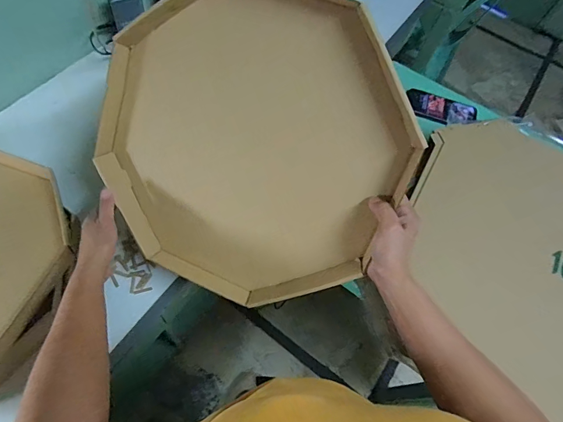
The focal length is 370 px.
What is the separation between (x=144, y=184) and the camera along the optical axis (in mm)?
544

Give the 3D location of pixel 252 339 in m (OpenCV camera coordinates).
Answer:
(-0.105, 0.445, 1.292)

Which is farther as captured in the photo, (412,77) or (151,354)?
(151,354)

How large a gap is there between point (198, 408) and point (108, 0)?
3.847ft

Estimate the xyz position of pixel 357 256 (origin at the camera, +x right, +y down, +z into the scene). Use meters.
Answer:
(0.099, 0.060, 0.508)

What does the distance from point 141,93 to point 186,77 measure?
2.76 inches

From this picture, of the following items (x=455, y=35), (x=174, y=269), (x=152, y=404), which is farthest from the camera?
(x=455, y=35)

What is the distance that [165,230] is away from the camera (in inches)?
21.94

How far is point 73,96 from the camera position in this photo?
2.559ft

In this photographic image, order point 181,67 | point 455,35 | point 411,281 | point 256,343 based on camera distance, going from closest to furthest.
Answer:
point 411,281 < point 181,67 < point 256,343 < point 455,35

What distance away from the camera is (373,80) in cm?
44.8

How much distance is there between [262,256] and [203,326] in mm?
812

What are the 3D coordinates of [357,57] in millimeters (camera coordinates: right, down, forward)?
(89, -184, 439)

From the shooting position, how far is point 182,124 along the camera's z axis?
20.78 inches

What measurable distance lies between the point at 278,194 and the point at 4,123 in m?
0.59

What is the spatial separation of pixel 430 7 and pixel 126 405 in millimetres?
1576

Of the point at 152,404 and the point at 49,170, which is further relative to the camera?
the point at 152,404

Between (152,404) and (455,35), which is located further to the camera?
(455,35)

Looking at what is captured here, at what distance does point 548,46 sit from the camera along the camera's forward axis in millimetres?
2147

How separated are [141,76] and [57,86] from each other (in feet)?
1.39

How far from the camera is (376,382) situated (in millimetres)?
1226

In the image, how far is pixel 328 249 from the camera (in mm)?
525

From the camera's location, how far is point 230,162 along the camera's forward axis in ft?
1.78
